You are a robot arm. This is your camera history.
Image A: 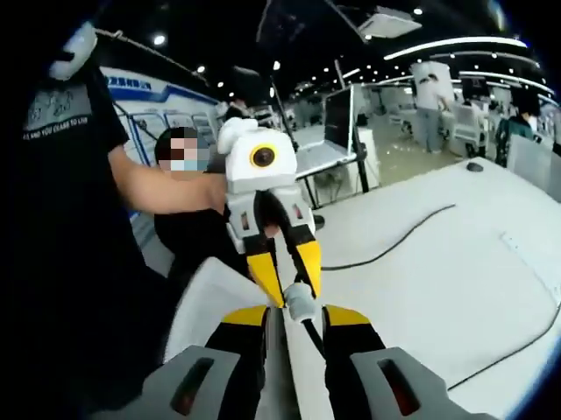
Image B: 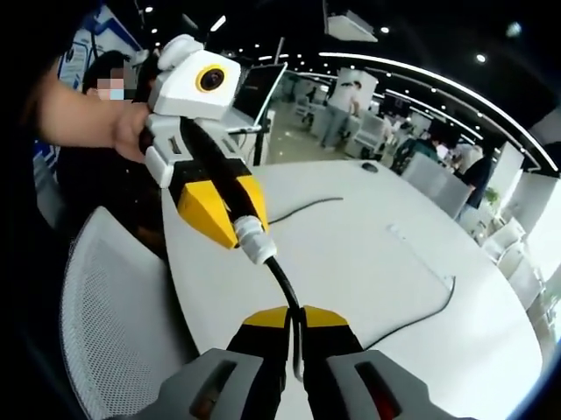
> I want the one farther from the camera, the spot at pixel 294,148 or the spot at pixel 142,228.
the spot at pixel 294,148
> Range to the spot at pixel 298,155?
2.93 metres
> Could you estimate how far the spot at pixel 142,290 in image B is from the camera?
0.22 metres
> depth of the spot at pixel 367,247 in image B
0.45 metres
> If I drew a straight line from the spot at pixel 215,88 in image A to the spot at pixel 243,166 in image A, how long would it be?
4.37 metres
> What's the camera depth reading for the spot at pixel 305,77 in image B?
4.18 metres
